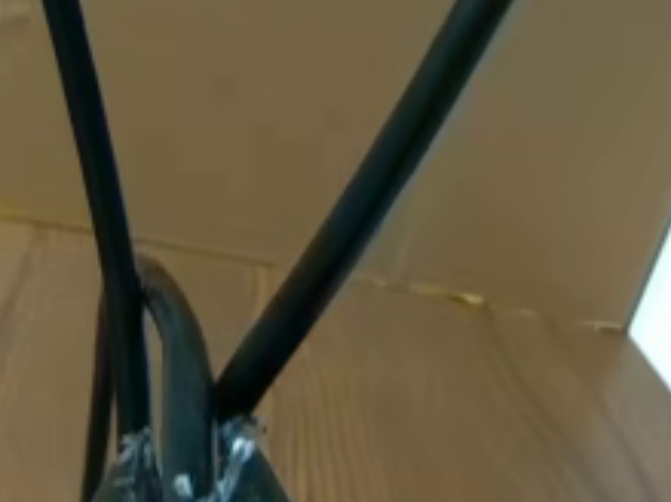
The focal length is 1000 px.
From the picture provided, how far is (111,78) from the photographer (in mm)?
812

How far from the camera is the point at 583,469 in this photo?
737 millimetres

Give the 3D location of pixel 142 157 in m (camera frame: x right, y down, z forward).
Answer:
(-0.168, -0.081, 0.845)

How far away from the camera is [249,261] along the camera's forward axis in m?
0.895

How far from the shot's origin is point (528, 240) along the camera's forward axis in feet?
3.008

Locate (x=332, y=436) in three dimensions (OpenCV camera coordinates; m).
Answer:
(-0.005, 0.124, 0.691)

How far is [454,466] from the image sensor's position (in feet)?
2.285

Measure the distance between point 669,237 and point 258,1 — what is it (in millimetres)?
417

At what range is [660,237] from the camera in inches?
36.52

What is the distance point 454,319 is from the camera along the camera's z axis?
0.902 meters

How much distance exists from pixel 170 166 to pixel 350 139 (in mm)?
157

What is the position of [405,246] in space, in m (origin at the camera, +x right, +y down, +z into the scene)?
(0.058, -0.005, 0.908)

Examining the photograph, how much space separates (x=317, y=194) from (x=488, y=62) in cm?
18.0

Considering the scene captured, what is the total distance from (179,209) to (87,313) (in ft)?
0.521

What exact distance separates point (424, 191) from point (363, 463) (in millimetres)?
294

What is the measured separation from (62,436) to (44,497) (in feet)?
0.196

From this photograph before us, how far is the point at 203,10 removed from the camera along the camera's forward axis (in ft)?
2.616

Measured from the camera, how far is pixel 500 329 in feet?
2.974
